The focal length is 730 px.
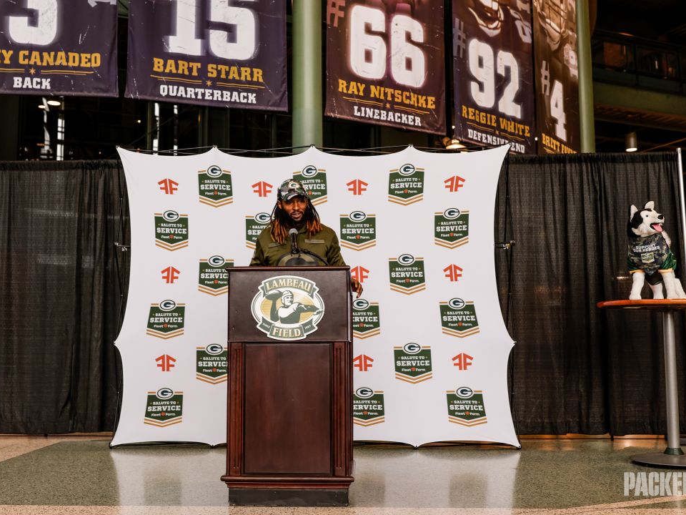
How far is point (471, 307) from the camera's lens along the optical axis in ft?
19.3

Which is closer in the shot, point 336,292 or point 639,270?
point 336,292

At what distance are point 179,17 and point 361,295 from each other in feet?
10.3

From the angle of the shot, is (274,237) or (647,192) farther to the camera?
(647,192)

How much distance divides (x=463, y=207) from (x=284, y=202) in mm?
2026

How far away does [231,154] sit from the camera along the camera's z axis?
19.9 ft

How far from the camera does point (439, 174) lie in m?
6.03

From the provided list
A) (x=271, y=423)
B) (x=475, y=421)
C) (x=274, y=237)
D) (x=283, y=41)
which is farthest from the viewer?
(x=283, y=41)

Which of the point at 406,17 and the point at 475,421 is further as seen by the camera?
the point at 406,17

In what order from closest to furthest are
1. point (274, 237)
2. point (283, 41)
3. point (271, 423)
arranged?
point (271, 423) → point (274, 237) → point (283, 41)

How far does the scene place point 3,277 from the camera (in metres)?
6.54

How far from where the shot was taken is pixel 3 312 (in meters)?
6.49

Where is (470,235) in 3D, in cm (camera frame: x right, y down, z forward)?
(103, -18, 594)

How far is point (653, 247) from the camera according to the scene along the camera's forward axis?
17.4 ft

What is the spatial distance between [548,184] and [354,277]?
1949 millimetres

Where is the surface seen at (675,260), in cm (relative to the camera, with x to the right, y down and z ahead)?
(249, 2, 551)

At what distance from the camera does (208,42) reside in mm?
6833

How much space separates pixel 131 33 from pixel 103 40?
25cm

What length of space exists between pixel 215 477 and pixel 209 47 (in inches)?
157

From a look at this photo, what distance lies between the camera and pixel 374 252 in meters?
6.00

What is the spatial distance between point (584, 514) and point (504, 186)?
3.40 meters

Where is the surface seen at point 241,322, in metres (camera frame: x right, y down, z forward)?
(-0.55, 0.35, 3.94)

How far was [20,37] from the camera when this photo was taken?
6.52 m
